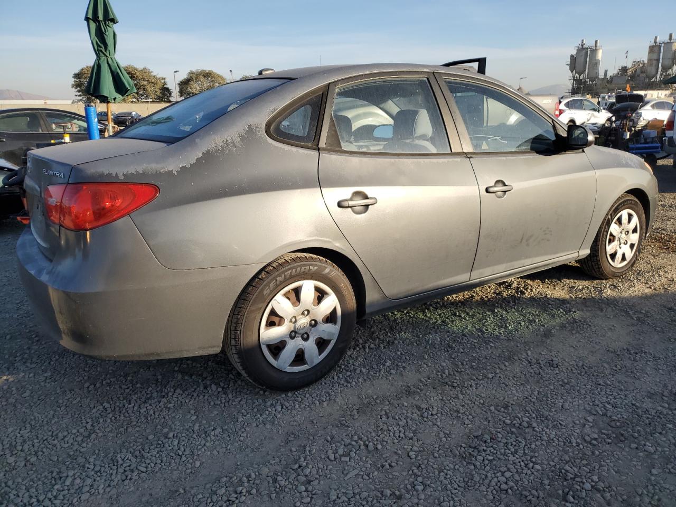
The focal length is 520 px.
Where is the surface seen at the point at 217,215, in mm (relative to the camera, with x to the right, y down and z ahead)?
(-539, -169, 2303)

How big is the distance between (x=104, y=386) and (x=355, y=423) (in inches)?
55.5

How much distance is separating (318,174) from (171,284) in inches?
35.1

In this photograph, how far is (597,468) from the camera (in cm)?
214

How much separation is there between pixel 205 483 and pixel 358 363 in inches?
47.3

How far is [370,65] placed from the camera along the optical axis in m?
3.04

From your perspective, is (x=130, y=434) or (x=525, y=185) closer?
(x=130, y=434)

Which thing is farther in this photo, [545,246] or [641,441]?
[545,246]

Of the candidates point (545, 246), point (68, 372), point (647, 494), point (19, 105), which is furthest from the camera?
point (19, 105)

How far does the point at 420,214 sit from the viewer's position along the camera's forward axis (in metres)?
2.90

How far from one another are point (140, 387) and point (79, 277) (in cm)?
88

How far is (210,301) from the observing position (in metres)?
2.38

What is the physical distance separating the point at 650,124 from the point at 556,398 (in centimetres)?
1673

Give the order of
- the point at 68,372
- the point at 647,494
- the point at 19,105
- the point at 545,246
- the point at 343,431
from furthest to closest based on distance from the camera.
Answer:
the point at 19,105
the point at 545,246
the point at 68,372
the point at 343,431
the point at 647,494

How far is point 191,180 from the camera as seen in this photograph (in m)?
2.30

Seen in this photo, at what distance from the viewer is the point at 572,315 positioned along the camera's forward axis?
3.68 meters

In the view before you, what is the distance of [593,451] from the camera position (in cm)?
224

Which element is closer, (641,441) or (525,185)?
(641,441)

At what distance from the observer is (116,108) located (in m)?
50.2

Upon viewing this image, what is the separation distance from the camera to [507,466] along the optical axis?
2.16 meters

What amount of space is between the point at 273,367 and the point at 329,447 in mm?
521

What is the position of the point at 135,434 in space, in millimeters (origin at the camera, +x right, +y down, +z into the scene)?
(-951, 852, 2420)

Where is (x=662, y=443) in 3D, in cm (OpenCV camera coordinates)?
(144, 84, 229)
